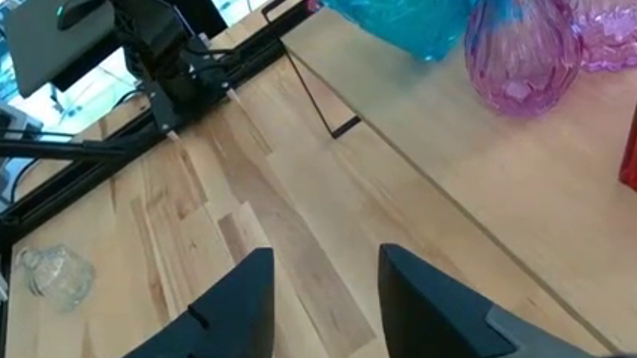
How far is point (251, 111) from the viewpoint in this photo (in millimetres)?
676

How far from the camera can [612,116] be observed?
10.89 inches

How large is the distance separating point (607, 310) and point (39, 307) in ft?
2.049

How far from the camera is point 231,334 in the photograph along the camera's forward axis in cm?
6.5

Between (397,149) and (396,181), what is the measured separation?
175 millimetres

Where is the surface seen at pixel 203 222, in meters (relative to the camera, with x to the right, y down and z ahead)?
(-0.140, 0.052, 0.576)

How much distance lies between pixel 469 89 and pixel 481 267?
0.515 feet

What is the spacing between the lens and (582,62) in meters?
0.295

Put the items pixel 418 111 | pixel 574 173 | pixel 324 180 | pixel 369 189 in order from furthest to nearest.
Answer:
pixel 324 180, pixel 369 189, pixel 418 111, pixel 574 173

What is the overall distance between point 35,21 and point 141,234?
87.6 centimetres

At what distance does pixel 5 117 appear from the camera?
1.949 metres

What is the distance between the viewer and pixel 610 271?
0.228 m

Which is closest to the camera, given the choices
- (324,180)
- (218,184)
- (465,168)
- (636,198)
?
(636,198)

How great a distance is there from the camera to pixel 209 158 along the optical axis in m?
0.648

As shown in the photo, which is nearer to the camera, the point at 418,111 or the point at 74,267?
the point at 418,111

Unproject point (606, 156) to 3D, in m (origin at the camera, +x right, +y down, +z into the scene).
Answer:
(0.148, -0.012, 0.263)

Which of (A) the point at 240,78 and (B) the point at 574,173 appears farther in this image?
(A) the point at 240,78

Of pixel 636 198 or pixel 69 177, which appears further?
pixel 69 177

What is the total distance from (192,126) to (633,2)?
569mm

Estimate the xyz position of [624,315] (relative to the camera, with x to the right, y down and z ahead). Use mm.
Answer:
(129, 58, 215)

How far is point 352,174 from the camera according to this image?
0.529 m

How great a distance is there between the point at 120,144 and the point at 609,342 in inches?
26.18

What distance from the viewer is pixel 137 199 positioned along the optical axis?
65.7cm
